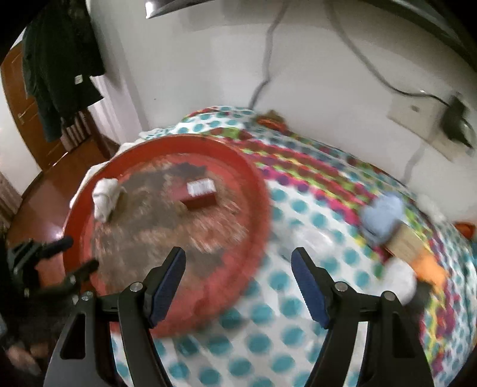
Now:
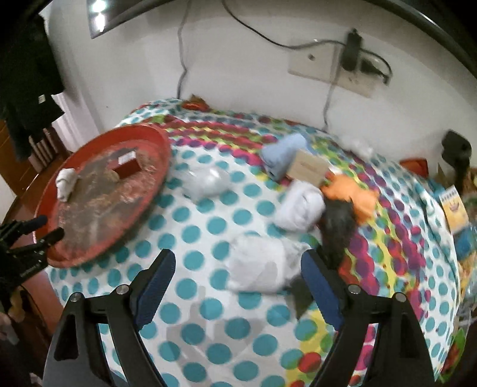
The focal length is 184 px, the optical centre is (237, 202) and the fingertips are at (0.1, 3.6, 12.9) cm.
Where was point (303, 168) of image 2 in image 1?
[405, 247]
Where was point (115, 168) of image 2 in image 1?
[184, 199]
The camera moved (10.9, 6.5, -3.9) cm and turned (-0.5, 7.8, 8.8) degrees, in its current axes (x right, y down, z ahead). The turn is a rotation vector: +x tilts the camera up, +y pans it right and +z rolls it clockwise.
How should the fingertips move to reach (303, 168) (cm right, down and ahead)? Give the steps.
Match in image 1: (405, 247)
Lens distortion: too large to triangulate
Depth: about 21.8 cm
Right of the camera: about 8.2 cm
Down from the camera: about -4.2 cm
From the fingertips = (right, down, depth) - fingertips = (8.2, -4.2, 21.8) - (0.1, 3.6, 12.9) = (8.1, -7.8, 8.9) cm
Between the fingers? no
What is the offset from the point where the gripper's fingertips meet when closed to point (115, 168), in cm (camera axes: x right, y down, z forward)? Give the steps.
Match in image 1: (184, 199)
Lens distortion: too large to triangulate
Depth: about 25.8 cm
Right of the camera: about -20.8 cm
Down from the camera: about -5.8 cm
From the fingertips = (right, down, depth) - fingertips = (-20.8, -5.8, 25.8) - (0.1, 3.6, 12.9) = (-20.9, -9.4, 12.9) cm
Between the fingers? no
